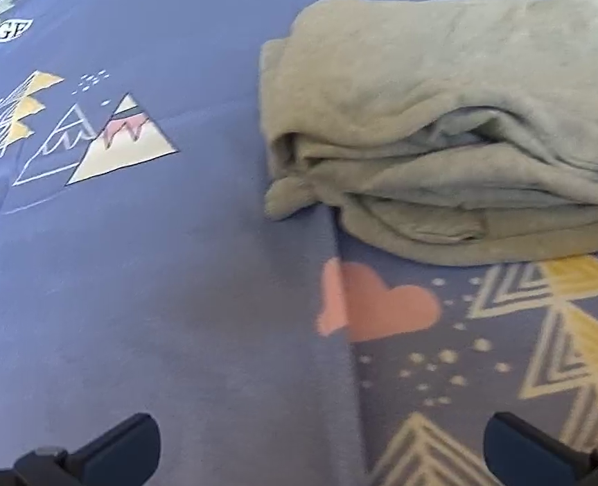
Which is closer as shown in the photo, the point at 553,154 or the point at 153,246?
the point at 553,154

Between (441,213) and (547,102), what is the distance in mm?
73

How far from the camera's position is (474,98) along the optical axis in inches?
8.11

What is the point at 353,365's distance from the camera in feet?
0.698

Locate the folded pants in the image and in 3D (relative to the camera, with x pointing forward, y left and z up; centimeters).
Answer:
(495, 141), at (21.6, -8.6, 4.7)

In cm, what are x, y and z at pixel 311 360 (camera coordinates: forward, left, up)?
(21.7, -0.5, -4.9)

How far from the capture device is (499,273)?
0.750 feet

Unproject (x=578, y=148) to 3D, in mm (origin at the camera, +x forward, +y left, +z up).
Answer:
(206, -123, 45)

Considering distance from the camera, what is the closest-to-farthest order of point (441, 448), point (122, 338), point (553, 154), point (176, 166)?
point (441, 448) → point (553, 154) → point (122, 338) → point (176, 166)

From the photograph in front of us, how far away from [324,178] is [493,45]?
5.67 inches

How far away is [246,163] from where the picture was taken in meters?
0.309

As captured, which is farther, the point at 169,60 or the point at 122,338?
the point at 169,60

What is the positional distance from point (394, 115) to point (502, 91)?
48 mm

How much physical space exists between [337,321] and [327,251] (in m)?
0.039

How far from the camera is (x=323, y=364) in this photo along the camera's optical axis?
0.700 ft

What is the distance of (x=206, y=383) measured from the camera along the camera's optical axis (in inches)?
8.71

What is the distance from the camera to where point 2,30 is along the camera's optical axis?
1.833 ft

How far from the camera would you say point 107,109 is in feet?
1.277
